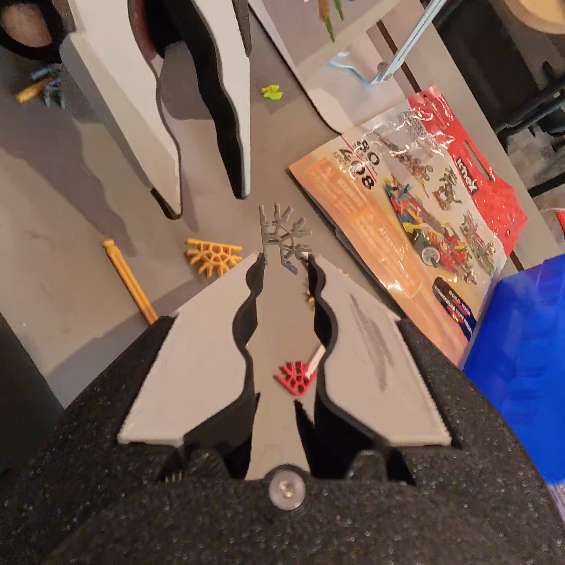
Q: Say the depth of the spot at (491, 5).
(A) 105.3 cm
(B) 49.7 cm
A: (A) 105.3 cm
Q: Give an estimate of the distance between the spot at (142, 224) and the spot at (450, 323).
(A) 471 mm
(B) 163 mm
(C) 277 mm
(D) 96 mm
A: (C) 277 mm
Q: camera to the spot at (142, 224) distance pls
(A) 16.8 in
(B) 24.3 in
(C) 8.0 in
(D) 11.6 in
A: (C) 8.0 in
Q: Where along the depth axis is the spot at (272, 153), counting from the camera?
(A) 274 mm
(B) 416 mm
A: (A) 274 mm
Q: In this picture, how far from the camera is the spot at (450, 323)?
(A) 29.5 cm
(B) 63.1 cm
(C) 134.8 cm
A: (A) 29.5 cm
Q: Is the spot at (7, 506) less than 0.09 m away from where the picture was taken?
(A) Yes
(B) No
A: (B) No
